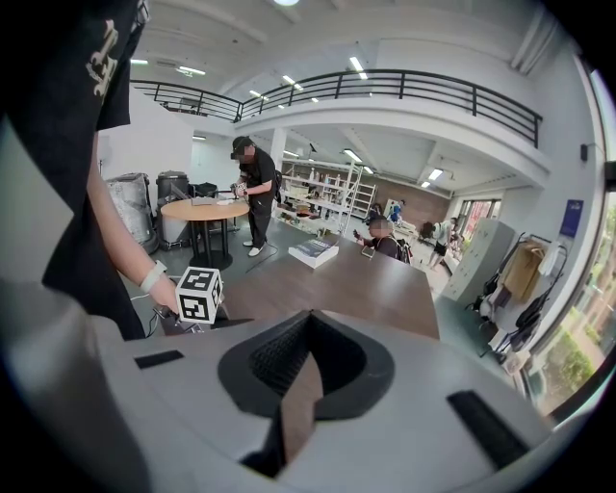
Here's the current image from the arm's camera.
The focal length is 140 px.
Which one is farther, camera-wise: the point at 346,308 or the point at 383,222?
Farther: the point at 383,222

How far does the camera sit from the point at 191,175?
About 15 ft.

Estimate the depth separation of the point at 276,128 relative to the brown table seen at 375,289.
Around 8 ft, I think.

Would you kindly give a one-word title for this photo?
Workshop

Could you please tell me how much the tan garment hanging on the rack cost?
I'm sorry, but the garment's price can't be told from the photo.

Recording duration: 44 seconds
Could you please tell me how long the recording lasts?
The recording lasts 44 seconds.

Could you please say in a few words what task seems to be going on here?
Handling a device with a marker cube

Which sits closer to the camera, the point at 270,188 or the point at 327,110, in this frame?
I'd say the point at 270,188.

